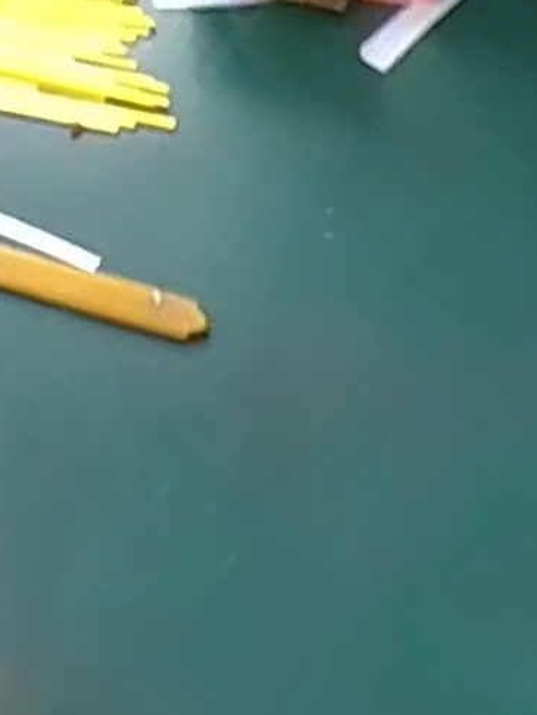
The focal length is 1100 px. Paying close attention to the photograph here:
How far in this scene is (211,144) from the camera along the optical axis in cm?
47.1

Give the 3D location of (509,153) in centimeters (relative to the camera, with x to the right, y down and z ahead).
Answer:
(10.8, -9.1, 48.4)

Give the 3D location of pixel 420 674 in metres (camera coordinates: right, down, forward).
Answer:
(0.050, 0.102, 0.375)

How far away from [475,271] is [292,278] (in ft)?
0.258

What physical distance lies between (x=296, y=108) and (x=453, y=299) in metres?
0.114

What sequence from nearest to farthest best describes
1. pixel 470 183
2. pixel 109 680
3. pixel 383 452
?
pixel 109 680 → pixel 383 452 → pixel 470 183

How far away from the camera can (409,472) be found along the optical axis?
1.364 ft

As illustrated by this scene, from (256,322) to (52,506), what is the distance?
4.11 inches

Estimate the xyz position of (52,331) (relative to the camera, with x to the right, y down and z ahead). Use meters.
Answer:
(-0.079, -0.010, 0.409)

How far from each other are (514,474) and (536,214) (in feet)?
0.392

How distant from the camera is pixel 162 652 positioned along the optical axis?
0.361m

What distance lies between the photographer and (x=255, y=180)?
46.1 centimetres

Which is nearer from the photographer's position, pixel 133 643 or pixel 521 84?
pixel 133 643

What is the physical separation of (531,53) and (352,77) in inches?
3.58

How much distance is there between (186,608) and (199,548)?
0.067 feet

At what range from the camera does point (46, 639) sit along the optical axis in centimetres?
35.7

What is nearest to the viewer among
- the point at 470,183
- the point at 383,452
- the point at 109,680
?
the point at 109,680

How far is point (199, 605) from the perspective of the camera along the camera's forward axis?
373 mm

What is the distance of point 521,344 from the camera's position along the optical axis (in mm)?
445

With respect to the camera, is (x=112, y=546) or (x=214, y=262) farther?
(x=214, y=262)

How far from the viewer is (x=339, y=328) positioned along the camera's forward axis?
1.427 feet

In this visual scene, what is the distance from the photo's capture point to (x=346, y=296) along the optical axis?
442mm
